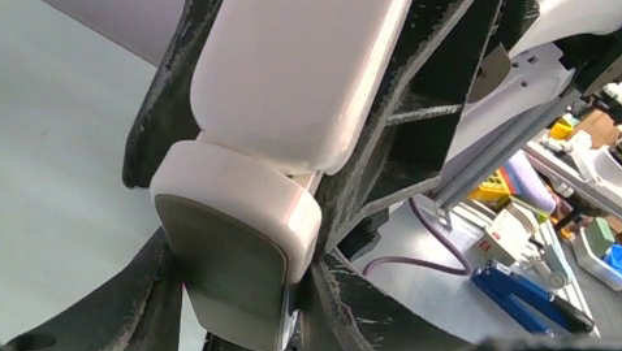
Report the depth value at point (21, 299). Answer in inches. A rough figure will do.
The camera is 15 inches from point (21, 299).
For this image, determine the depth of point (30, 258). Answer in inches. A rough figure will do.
Roughly 16 inches from the viewpoint.
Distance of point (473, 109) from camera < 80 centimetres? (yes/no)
Yes.
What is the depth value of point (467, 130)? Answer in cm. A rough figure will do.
Estimated at 49 centimetres.
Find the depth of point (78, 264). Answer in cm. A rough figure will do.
Maybe 44 centimetres.
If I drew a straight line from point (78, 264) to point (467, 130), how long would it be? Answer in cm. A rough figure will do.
I'd say 34 centimetres.
